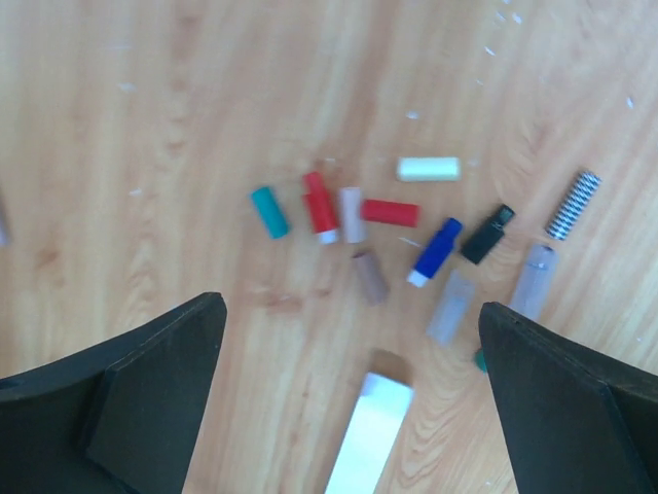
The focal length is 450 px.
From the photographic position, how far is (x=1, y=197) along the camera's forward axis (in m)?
0.327

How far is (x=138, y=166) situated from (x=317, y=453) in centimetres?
22.7

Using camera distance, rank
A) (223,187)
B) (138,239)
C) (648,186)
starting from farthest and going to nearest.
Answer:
(138,239)
(223,187)
(648,186)

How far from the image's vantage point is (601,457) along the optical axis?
73 millimetres

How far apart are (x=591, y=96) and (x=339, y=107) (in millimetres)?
125

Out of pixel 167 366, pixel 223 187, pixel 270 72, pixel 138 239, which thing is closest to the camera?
pixel 167 366

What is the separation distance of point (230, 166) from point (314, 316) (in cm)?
10.5

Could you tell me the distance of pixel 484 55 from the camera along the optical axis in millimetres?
214

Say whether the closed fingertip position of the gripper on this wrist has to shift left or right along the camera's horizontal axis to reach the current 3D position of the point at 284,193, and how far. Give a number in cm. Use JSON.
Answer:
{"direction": "left", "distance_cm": 3.3}

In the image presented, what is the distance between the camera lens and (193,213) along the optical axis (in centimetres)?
28.6

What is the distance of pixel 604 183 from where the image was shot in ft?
0.700

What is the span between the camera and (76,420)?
0.243 ft

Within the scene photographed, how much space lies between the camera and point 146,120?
0.278 meters

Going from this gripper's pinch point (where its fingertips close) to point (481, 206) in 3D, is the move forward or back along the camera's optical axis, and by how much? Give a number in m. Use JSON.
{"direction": "forward", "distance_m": 0.085}

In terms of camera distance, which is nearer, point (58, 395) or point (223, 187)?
point (58, 395)

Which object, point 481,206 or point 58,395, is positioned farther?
point 481,206

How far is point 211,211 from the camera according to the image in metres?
0.282

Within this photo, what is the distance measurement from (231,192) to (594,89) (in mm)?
203

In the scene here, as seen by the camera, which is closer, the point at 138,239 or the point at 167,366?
the point at 167,366

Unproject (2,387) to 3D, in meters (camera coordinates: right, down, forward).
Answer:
(-0.055, 0.024, 0.076)

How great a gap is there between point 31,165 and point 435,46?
277 millimetres

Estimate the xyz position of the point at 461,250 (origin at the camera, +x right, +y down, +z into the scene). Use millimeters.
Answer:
(71, 2, 235)

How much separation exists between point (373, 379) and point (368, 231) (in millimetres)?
86

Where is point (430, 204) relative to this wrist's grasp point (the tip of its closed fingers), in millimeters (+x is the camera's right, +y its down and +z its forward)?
(49, -43, 92)

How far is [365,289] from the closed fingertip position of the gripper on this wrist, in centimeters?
11.3

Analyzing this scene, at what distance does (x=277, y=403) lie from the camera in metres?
0.308

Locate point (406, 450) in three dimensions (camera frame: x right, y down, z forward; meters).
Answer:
(0.051, 0.134, 0.289)
